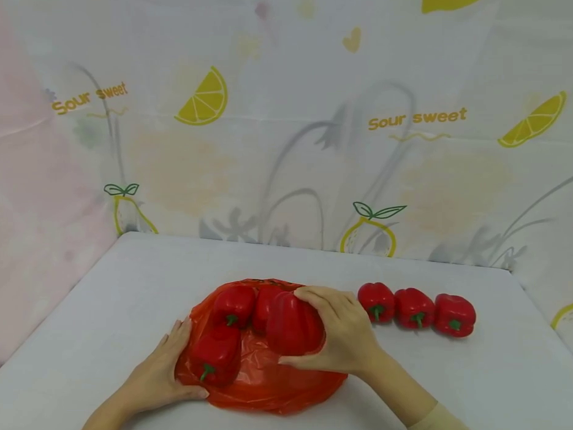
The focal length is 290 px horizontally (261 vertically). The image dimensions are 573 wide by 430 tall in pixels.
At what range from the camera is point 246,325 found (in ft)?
1.709

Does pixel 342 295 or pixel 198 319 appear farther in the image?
pixel 198 319

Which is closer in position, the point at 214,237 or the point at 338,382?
the point at 338,382

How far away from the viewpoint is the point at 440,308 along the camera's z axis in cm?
52.3

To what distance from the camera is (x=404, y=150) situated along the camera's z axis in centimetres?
54.2

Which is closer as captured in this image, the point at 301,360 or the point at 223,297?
the point at 301,360

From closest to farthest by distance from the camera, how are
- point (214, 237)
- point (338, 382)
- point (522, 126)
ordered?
1. point (338, 382)
2. point (522, 126)
3. point (214, 237)

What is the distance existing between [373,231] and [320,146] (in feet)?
0.839

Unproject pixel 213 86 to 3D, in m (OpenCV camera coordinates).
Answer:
(-0.124, -0.243, 0.498)

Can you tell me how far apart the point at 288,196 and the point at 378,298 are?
0.965 ft

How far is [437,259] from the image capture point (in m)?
0.691

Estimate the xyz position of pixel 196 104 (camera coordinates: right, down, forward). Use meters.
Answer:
(-0.159, -0.217, 0.519)

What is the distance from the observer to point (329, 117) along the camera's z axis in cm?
51.8

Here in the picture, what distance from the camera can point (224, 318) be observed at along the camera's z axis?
50.4 centimetres

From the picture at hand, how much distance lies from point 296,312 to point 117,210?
55.9 cm

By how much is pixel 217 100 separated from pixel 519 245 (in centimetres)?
73.7

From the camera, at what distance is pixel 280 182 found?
24.15 inches

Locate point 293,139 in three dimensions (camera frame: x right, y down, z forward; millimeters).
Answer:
(14, -160, 550)

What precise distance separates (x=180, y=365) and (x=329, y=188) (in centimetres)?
44.3

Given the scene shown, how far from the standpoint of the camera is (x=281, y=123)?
1.751ft

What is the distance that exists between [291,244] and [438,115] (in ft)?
1.408

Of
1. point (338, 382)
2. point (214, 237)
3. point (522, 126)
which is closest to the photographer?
point (338, 382)

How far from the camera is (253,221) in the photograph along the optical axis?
68.4 cm
